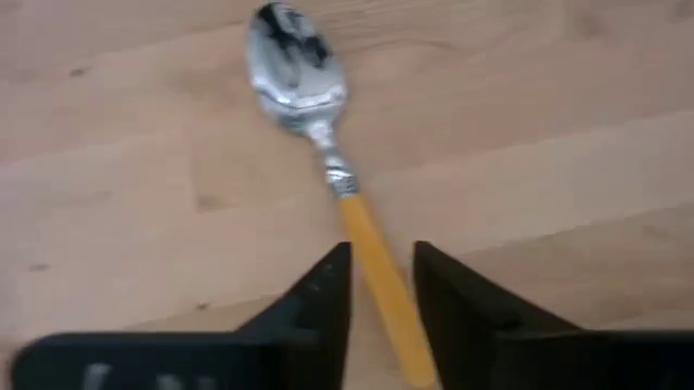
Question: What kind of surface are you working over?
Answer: It's a light-coloured wooden surface with visible grain and small knots.

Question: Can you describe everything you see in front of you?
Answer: A spoon with a shiny metal head and an orange-yellow handle lies on a light wooden surface. The dark fingers of my gripper are at the bottom of the view, on either side of the handle. Nothing else is on the visible part of the surface.

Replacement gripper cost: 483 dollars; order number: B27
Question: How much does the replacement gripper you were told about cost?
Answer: The replacement gripper costs 483 dollars.

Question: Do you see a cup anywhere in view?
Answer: No, there's no cup.

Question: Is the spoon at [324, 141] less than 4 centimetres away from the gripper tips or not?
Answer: no

